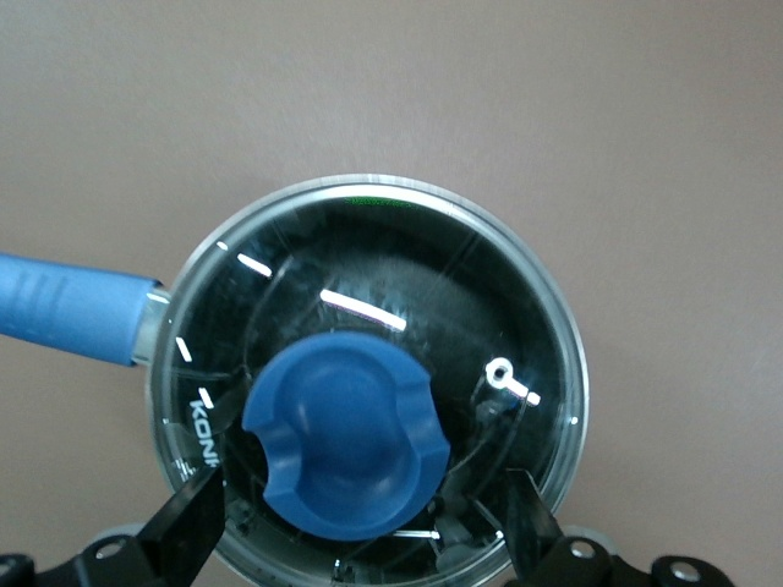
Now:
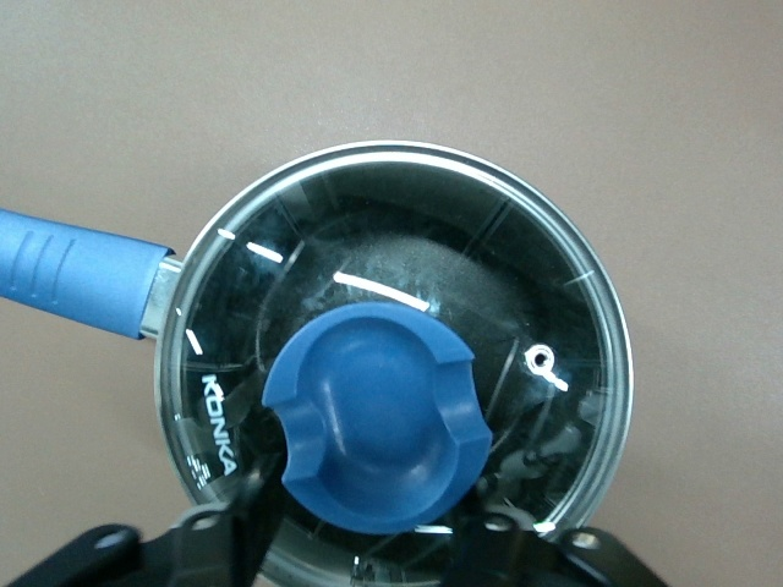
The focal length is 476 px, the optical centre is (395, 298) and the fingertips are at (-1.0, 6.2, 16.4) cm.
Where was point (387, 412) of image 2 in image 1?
[357, 430]
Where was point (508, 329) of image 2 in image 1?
[472, 345]
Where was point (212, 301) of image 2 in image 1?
[203, 313]
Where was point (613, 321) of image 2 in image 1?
[568, 338]
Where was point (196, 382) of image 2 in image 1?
[185, 388]
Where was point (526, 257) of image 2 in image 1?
[496, 278]
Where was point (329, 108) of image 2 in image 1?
[321, 124]
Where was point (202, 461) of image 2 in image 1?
[190, 464]
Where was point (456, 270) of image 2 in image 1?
[432, 289]
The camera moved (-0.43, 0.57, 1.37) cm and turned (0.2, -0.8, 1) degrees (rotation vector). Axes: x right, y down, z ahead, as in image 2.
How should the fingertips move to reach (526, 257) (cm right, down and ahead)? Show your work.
In image 1: (496, 278)
Lens distortion: small, but there's too little parallax to triangulate reliably
Estimated depth ≈ 15.7 cm
Right of the camera = (x - centre x) * depth / focal length = (526 - 395) * 15.7 / 476 = 4.3 cm
Down from the camera = (y - centre y) * depth / focal length = (257 - 298) * 15.7 / 476 = -1.4 cm
From the fingertips = (right, down, depth) - fingertips = (4.3, -1.4, 15.7) - (-1.0, 6.2, 16.4) = (5.3, -7.6, -0.7) cm
Between the fingers? no
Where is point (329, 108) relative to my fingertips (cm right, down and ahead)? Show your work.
In image 1: (321, 124)
Lens distortion: small
Without the rotation = (321, 124) rotated by (-0.2, 0.8, -1) degrees = (325, 128)
Parallax in y = 128 - 108 = 20 px
Pixels from centre = 128 - 298 = -170 px
Depth = (focal length * move down - pixels from centre * move ahead) / parallax = (476 * 0.57 - (-170) * 1.37) / 20 = (271.32 - (-232.9)) / 20 = 504.22 / 20 = 25.2 cm
Right of the camera = (x - centre x) * depth / focal length = (329 - 395) * 25.2 / 476 = -3.5 cm
Down from the camera = (y - centre y) * depth / focal length = (108 - 298) * 25.2 / 476 = -10.1 cm
From the fingertips = (right, down, depth) - fingertips = (-3.5, -10.1, 25.2) - (-1.0, 6.2, 16.4) = (-2.5, -16.3, 8.8) cm
Between the fingers? no
